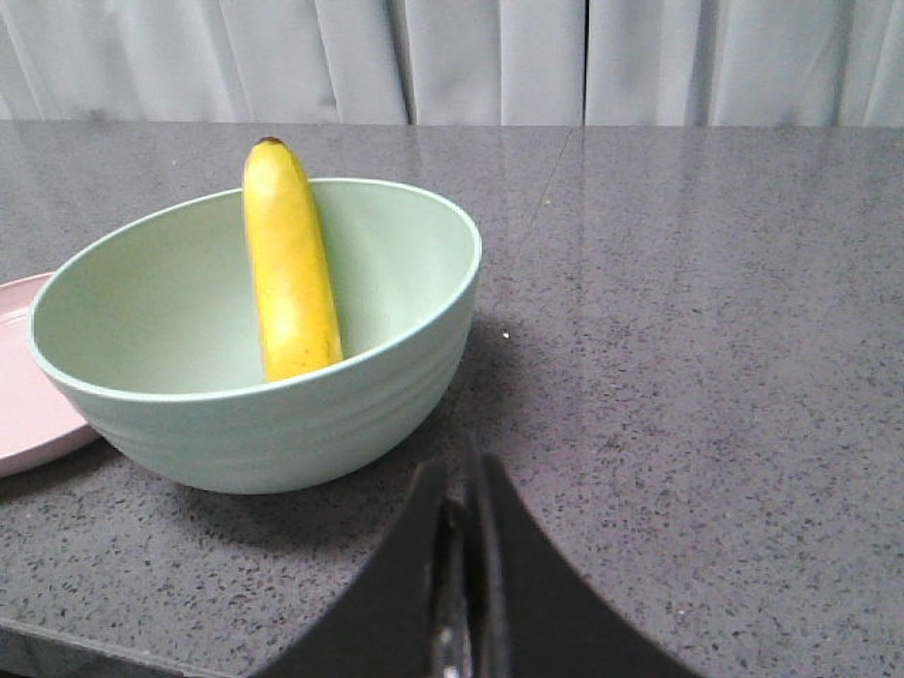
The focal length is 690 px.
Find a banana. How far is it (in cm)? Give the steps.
Location: (290, 271)
Edge pixels: (250, 262), (324, 251)
Size in pixels = √((324 - 250)² + (262 - 251)²) = 75 px
Actual size ≈ 3.8 cm
Distance from the camera = focal length × actual size / size in pixels = 690 × 3.8 / 75 = 35.0 cm
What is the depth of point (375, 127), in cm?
79.5
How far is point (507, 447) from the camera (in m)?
0.34
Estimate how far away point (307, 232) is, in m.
0.36
